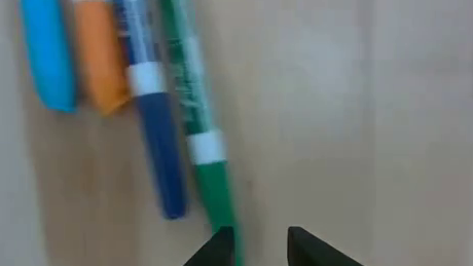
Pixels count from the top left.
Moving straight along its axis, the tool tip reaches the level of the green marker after 2.3 cm.
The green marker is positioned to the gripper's left.
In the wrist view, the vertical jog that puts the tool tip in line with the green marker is 2.7 cm up.
